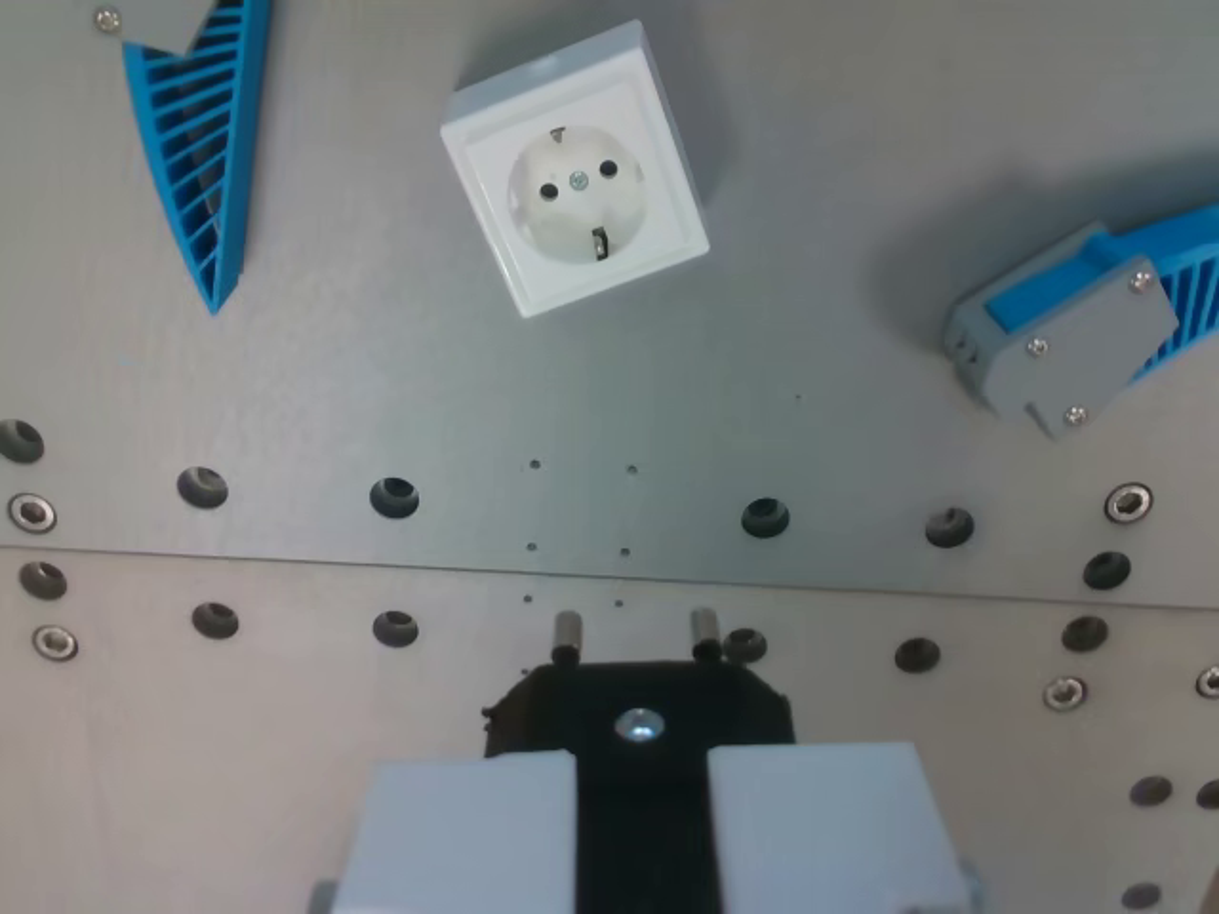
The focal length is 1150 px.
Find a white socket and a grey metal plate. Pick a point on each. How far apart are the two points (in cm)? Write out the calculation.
White socket: pixel (564, 143), depth ≈ 33.5 cm
Grey metal plate: pixel (886, 151), depth ≈ 37.6 cm
Offset in the image plane ≈ 10.3 cm
Depth offset = 37.6 − 33.5 = 4.1 cm
Distance = √(offset in the image plane² + depth offset²) = √(10.3² + 4.1²) = 11.1 cm
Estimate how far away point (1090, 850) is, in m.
0.53
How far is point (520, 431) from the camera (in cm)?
42.1
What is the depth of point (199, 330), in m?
0.40
